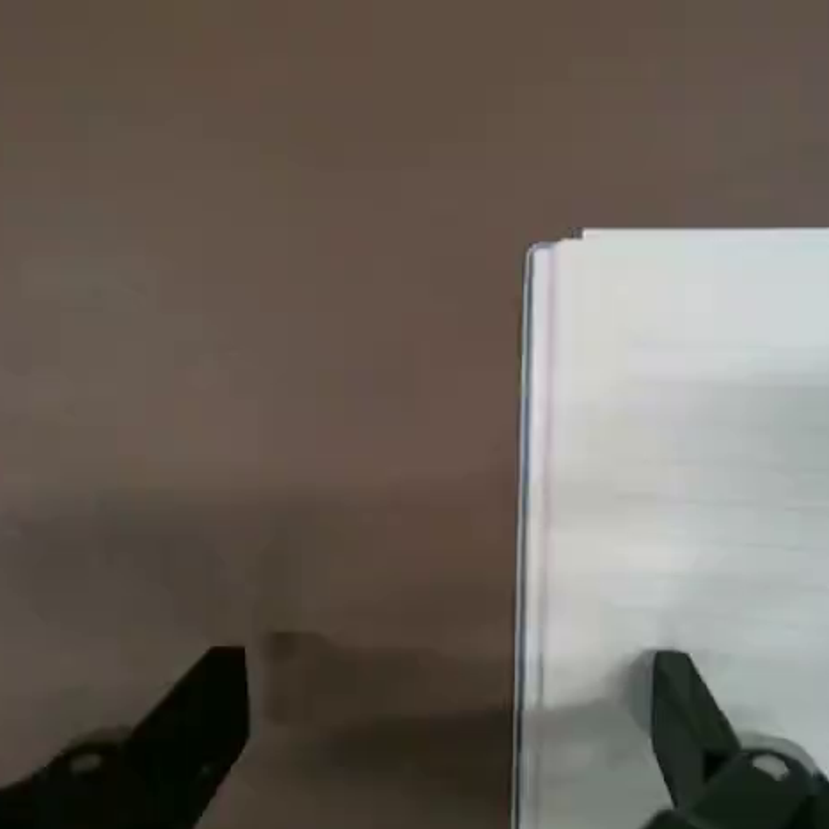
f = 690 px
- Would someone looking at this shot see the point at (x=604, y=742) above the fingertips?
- No.
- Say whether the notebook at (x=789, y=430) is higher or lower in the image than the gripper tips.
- Higher.
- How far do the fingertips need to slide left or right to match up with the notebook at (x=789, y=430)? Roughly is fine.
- Right 7 cm.
